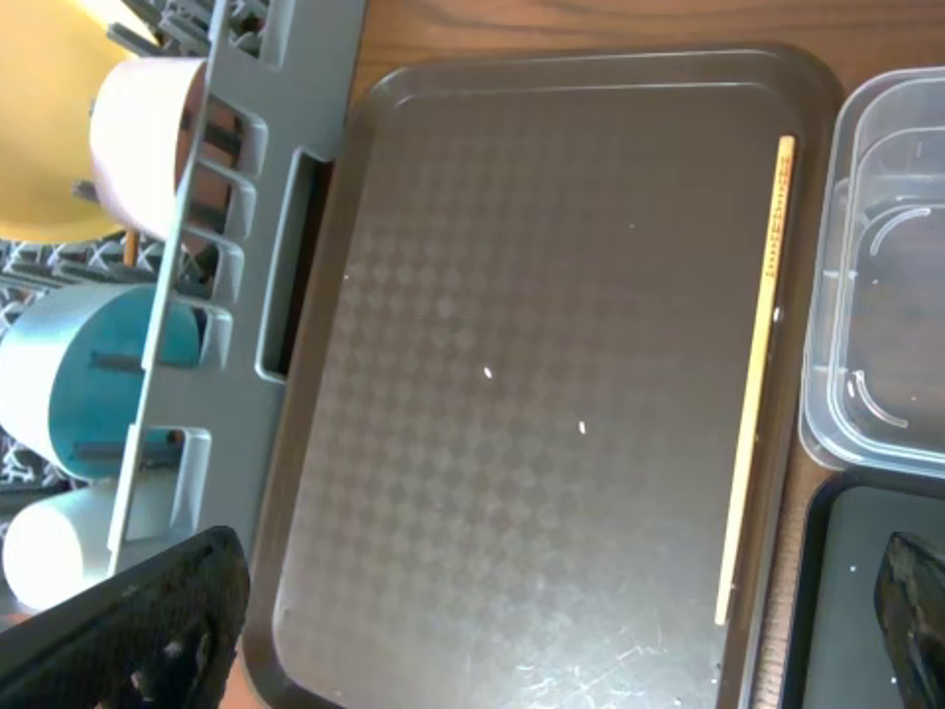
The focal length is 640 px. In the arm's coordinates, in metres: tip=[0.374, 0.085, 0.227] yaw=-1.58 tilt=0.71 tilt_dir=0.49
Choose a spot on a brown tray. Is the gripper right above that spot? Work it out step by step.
Brown tray: at (487, 554)
Spot straight below the gripper: (737, 506)
Gap right in the picture ≈ -0.134 m
Gap up in the picture ≈ -0.029 m
Picture right, in the arm's axes = (cos(yaw), sin(yaw)) = (cos(-1.58), sin(-1.58)) = (-0.009, -1.000)
Picture up, in the arm's axes = (-sin(yaw), cos(yaw)) = (1.000, -0.009)
Move = gap right × picture right + gap up × picture up = -0.134 × (-0.009, -1.000) + (-0.029) × (1.000, -0.009) = (-0.028, 0.134) m
Target = tip + move = (0.374, 0.085) + (-0.028, 0.134) = (0.346, 0.219) m
Distance to move = √((-0.028)² + 0.134²) = 0.137 m
Lined up (within 0.02 m)? 0.137 ≥ 0.02, so no
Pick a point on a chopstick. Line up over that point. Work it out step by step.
Chopstick: at (762, 327)
Spot straight below the gripper: (737, 506)
Gap right in the picture ≈ 0.015 m
Gap up in the picture ≈ 0.085 m
Picture right, in the arm's axes = (cos(yaw), sin(yaw)) = (cos(-1.58), sin(-1.58)) = (-0.009, -1.000)
Picture up, in the arm's axes = (-sin(yaw), cos(yaw)) = (1.000, -0.009)
Move = gap right × picture right + gap up × picture up = 0.015 × (-0.009, -1.000) + 0.085 × (1.000, -0.009) = (0.085, -0.016) m
Target = tip + move = (0.374, 0.085) + (0.085, -0.016) = (0.459, 0.069) m
Distance to move = √(0.085² + (-0.016)²) = 0.086 m
Lined up before the move (within 0.02 m)? 0.086 ≥ 0.02, so no
